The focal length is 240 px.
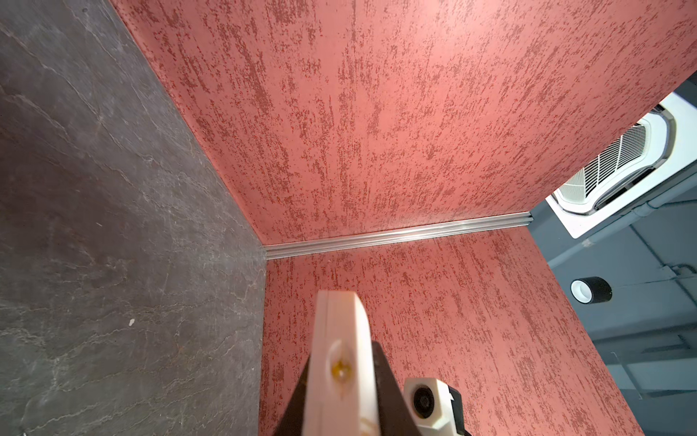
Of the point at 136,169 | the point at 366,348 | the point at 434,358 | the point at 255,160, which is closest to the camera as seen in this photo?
the point at 366,348

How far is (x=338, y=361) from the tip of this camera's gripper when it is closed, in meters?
0.030

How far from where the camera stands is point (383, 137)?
500 mm

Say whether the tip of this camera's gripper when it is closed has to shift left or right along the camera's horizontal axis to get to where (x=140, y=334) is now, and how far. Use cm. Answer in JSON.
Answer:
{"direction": "left", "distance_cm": 22.0}

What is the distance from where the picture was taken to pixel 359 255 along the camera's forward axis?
0.843 metres

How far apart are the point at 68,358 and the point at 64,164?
0.477 feet

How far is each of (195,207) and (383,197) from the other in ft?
1.484

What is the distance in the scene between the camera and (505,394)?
25.35 inches

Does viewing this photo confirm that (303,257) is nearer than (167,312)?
No

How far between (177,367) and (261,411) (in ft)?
1.393

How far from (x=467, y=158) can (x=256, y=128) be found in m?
0.475

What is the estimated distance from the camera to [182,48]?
336mm

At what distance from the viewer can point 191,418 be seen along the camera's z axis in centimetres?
33.3

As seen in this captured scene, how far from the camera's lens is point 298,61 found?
1.200ft

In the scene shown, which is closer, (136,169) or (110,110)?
(110,110)

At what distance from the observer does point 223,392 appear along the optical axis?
423mm

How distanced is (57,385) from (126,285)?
8.7 centimetres

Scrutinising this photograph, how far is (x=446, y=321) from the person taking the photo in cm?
73.5

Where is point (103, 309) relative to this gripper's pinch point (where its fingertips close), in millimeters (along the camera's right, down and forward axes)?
(-222, 29, 130)

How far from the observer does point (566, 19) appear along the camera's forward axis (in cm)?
36.1

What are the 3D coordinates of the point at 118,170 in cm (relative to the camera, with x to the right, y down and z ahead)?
(-23.8, -4.5, 25.7)

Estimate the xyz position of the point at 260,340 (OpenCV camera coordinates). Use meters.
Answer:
(-0.222, 0.301, 0.637)

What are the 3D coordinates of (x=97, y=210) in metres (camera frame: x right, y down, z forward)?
(-0.232, -0.005, 0.228)

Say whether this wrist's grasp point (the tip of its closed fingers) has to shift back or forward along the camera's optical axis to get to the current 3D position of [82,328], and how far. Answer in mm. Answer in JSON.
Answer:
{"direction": "forward", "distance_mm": 111}

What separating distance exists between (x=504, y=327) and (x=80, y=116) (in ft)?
3.129

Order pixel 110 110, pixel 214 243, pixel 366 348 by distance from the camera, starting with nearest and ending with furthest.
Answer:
pixel 366 348
pixel 110 110
pixel 214 243
